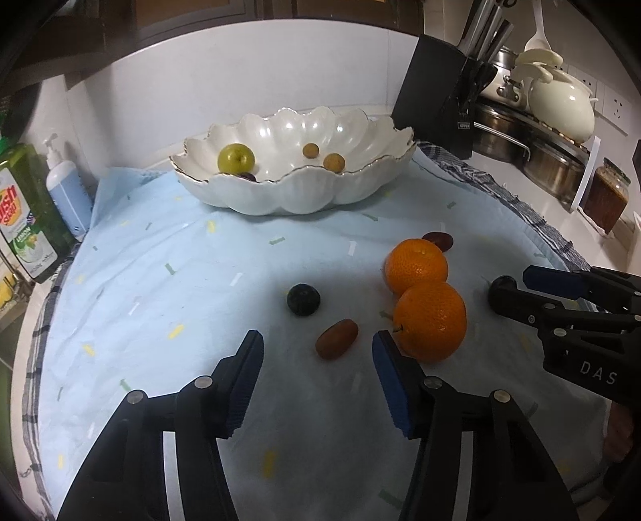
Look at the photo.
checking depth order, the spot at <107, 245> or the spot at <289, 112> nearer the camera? The spot at <107, 245>.
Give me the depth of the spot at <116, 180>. 27.3 centimeters.
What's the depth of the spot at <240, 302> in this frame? 16.9 centimeters.
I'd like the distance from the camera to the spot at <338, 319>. 15.6 centimeters.
